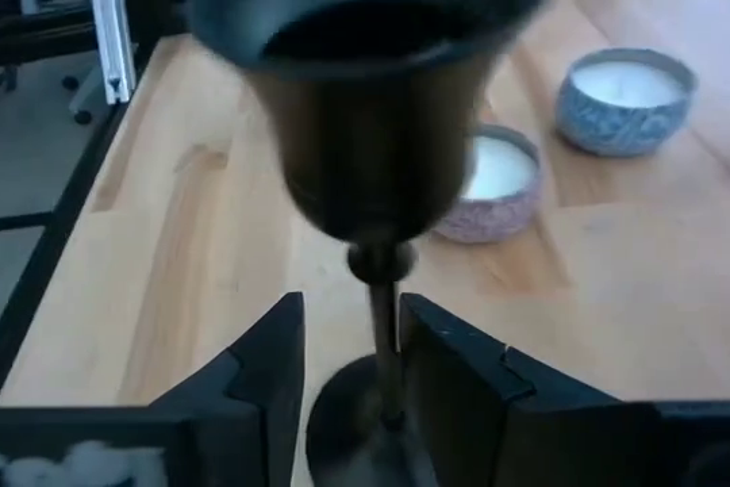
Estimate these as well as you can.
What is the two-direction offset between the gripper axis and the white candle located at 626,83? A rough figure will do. Right 155 millimeters, up 53 millimeters
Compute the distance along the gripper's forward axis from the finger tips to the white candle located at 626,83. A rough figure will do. Around 154 millimeters
